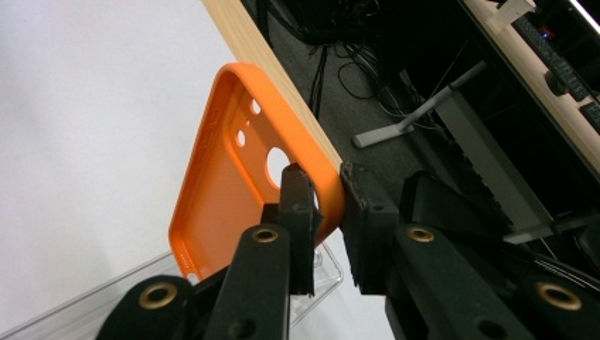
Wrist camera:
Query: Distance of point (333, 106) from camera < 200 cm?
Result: yes
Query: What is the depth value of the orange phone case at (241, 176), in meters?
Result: about 0.143 m
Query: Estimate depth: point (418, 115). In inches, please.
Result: about 63.5 in
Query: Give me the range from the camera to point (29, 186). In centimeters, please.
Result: about 26.5 cm
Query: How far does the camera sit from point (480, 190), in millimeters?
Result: about 1823 mm
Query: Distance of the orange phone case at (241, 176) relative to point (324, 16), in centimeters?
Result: about 163.5 cm
